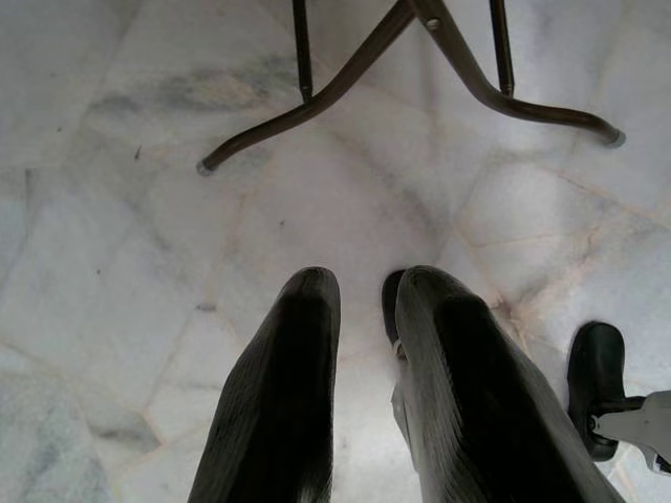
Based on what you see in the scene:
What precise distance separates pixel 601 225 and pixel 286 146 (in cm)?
51.2

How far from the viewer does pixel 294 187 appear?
2.287 ft

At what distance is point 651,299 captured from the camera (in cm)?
64.2

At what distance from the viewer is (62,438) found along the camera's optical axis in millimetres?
713

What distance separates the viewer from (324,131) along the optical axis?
69.8 cm

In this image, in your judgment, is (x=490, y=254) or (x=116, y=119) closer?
(x=490, y=254)

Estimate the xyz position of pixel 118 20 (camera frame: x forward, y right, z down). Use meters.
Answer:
(0.807, -0.418, -0.438)

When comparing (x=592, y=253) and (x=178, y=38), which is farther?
(x=178, y=38)

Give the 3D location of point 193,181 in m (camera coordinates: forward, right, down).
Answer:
(0.714, -0.243, -0.115)

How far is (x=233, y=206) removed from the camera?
704 mm

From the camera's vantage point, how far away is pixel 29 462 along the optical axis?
0.717 m

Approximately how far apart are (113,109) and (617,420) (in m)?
0.928

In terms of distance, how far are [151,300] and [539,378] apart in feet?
2.391

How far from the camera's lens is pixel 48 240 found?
0.738 meters

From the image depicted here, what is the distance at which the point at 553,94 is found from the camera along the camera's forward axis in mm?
674

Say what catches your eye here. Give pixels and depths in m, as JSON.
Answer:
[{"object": "tiled floor", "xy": [126, 232], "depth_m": 0.722}]

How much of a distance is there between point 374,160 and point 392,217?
0.096m
